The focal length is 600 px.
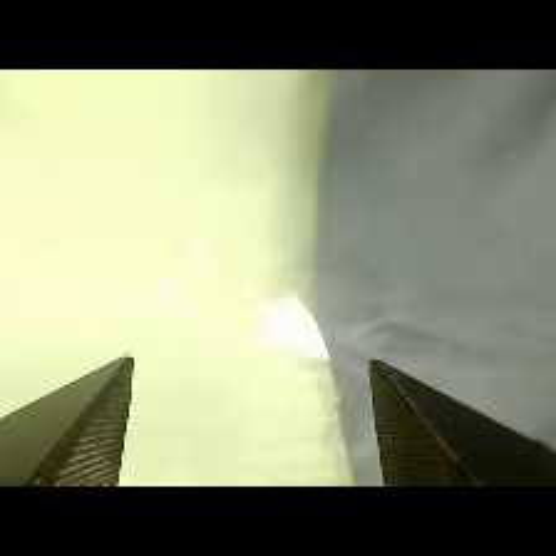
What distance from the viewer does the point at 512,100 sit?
0.713ft

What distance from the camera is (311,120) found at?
0.673 feet

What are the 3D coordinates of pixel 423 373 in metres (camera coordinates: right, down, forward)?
(0.080, 0.042, 0.290)

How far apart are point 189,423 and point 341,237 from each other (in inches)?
4.54

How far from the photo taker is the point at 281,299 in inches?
9.75

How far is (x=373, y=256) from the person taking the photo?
0.798 feet

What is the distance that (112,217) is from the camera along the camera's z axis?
21.2 centimetres

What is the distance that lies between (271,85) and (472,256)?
0.384 ft

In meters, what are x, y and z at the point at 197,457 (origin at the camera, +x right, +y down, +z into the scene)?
(-0.031, 0.085, 0.296)

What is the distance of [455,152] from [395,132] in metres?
0.027

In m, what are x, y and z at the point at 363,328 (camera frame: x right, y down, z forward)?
(0.046, 0.018, 0.265)

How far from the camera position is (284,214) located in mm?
225

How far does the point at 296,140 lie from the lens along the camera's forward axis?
0.208 m

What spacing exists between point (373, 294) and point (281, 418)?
8.0 cm

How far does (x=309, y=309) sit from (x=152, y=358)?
7.0 cm

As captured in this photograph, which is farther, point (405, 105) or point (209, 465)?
point (209, 465)

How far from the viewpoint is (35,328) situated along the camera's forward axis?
0.233 metres

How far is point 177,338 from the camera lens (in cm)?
24.9

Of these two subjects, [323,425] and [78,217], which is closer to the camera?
[78,217]

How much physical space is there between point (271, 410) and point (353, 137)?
13.8 centimetres
